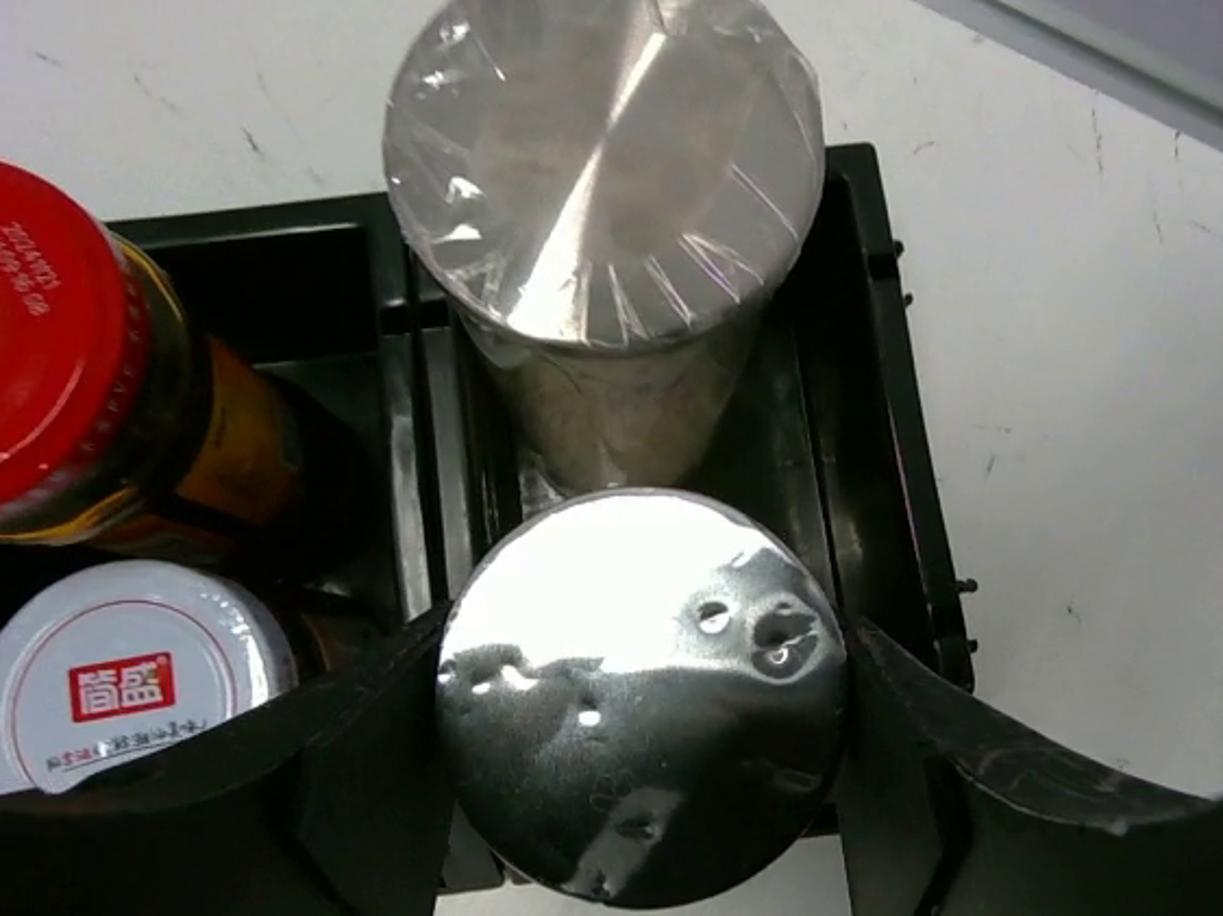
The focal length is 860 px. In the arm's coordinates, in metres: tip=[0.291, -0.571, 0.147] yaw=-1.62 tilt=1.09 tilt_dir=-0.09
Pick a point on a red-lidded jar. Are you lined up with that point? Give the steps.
Red-lidded jar: at (146, 444)
Where the gripper would land if lowered vertically: (649, 626)
Gap right in the image ≈ -0.093 m
Gap up in the image ≈ 0.032 m
Image right, in the arm's axes = (cos(yaw), sin(yaw)) = (cos(-1.62), sin(-1.62)) = (-0.049, -0.999)
Image up, in the arm's axes = (-sin(yaw), cos(yaw)) = (0.999, -0.049)
Move = gap right × image right + gap up × image up = -0.093 × (-0.049, -0.999) + 0.032 × (0.999, -0.049) = (0.037, 0.091) m
New position = tip + move = (0.291, -0.571) + (0.037, 0.091) = (0.328, -0.480) m
Distance to move = √(0.037² + 0.091²) = 0.098 m
Lined up (within 0.02 m)? 0.098 ≥ 0.02, so no
